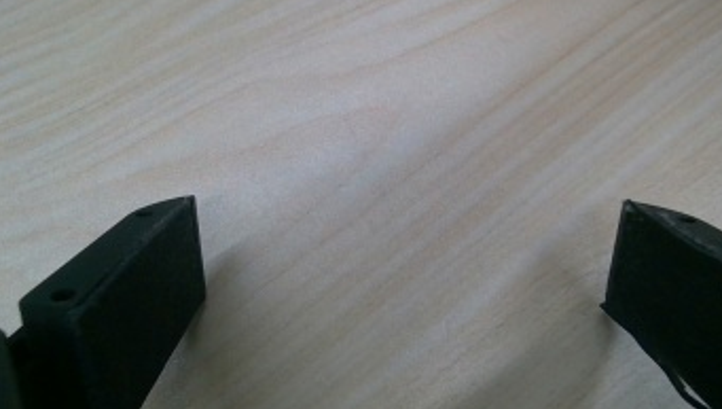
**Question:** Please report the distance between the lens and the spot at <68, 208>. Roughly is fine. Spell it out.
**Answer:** One hundred nine millimetres.

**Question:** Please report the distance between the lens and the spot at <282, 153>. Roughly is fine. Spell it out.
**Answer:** One hundred fourteen millimetres.

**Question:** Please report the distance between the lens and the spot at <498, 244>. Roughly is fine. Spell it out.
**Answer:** One hundred six millimetres.

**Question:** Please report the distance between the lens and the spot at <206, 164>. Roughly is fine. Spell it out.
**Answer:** One hundred thirteen millimetres.

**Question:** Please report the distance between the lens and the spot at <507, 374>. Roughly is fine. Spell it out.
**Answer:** Ninety-six millimetres.

